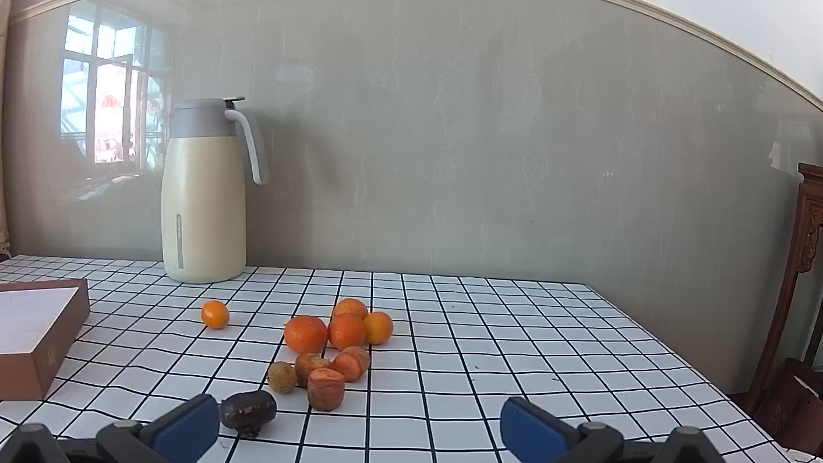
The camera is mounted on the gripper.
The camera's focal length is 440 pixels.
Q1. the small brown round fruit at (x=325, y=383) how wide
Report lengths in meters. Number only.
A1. 0.029

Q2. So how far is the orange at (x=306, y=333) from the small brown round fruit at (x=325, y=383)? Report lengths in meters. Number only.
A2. 0.093

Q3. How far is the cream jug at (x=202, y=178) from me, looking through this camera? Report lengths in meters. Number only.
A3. 0.571

